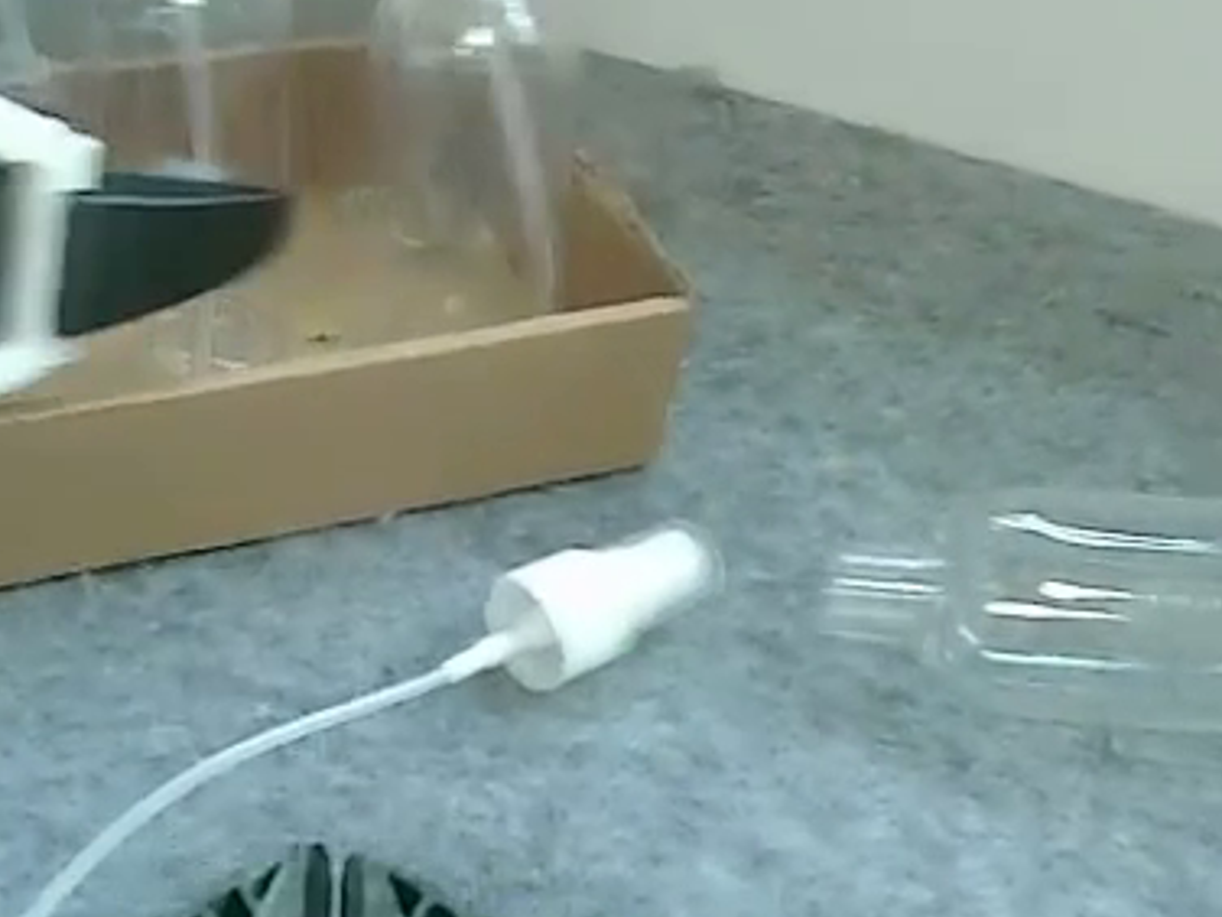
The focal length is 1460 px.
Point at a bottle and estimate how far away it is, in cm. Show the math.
Position in the image: (472, 79)
Endpoints: (378, 65), (570, 65)
Apparent size = 570 − 378 = 192 px
Actual size ≈ 3.7 cm
Distance from the camera = focal length × actual size / apparent size = 1460 × 3.7 / 192 = 28.1 cm
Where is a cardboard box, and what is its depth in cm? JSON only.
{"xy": [414, 391], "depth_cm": 27.9}
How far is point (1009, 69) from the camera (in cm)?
40.7
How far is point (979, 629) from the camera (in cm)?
27.8
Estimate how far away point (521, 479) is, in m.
0.30
